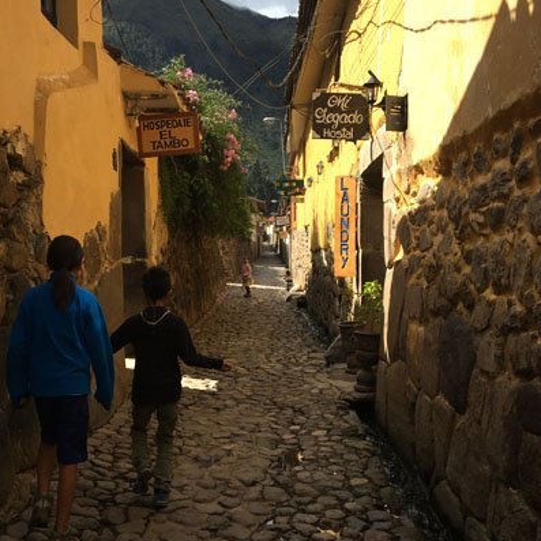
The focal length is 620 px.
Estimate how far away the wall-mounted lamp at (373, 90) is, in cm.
650.8
